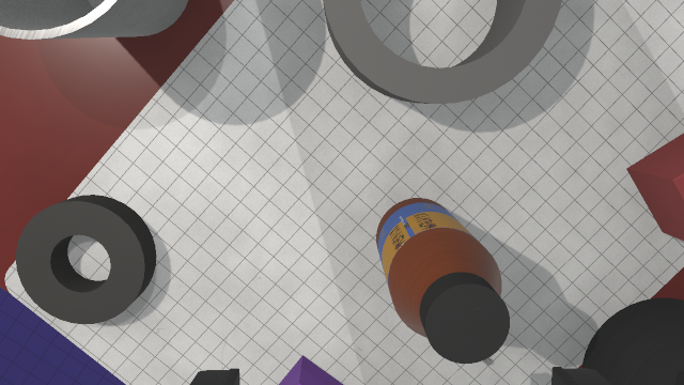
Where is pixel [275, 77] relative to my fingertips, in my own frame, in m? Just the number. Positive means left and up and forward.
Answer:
[+0.048, +0.074, +0.194]
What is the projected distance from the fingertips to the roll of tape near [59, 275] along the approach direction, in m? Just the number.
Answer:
0.180
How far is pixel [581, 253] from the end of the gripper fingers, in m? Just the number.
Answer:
0.238
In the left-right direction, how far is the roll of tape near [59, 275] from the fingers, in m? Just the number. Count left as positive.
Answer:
+0.166
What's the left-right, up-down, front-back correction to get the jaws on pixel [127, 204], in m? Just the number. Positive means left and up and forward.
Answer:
[+0.133, +0.004, +0.194]
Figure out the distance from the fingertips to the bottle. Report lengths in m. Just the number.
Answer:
0.090
